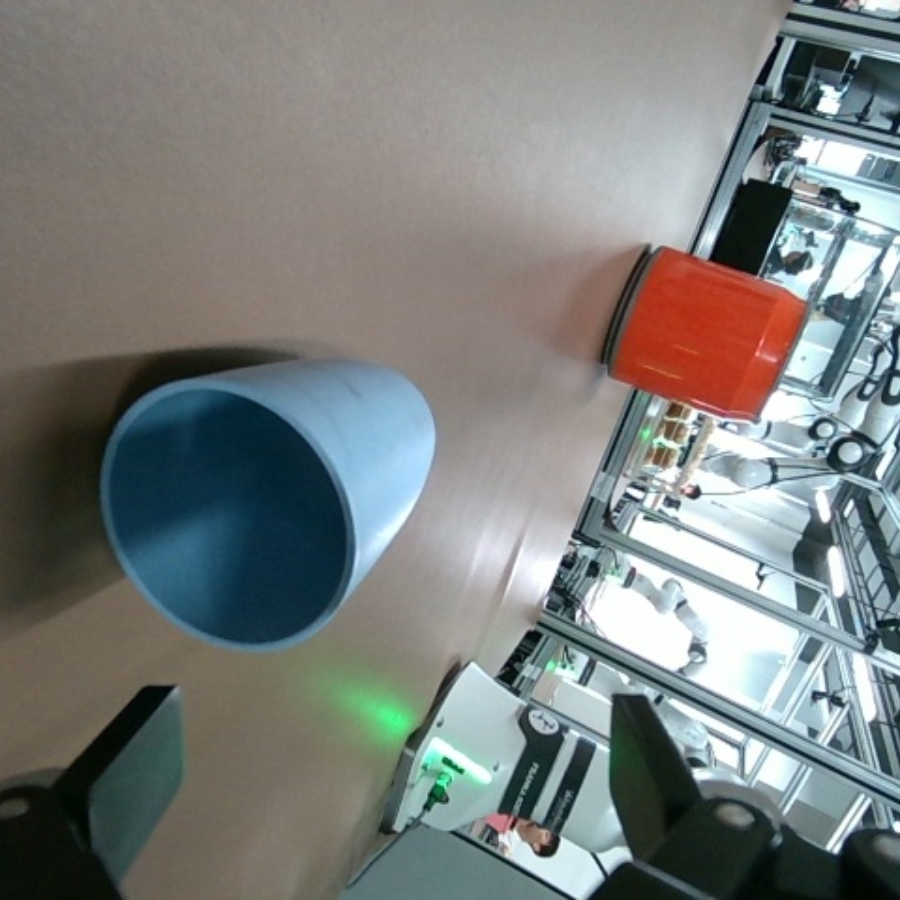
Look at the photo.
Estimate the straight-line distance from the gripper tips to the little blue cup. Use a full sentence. The gap between the jaw tips and the little blue cup is about 4.8 inches.
